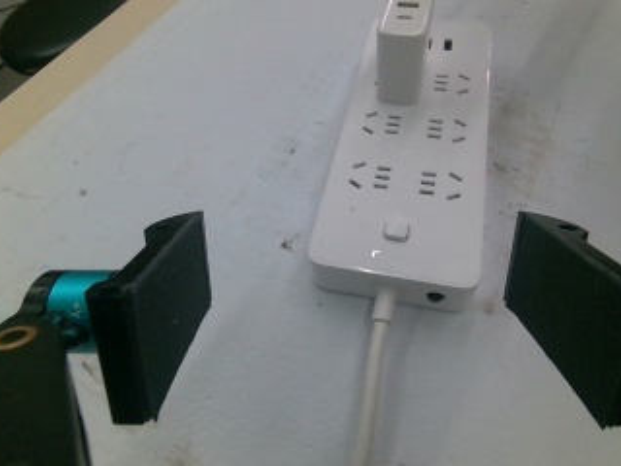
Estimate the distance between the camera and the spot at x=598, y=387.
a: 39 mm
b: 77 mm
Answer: b
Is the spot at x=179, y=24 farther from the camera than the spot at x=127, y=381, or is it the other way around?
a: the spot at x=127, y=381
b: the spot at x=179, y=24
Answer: b
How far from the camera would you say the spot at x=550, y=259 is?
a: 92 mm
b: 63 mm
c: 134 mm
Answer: a
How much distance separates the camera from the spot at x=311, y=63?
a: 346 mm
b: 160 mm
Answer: a
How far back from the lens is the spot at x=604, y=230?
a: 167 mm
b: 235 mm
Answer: b
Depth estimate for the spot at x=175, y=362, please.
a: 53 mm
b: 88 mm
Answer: b
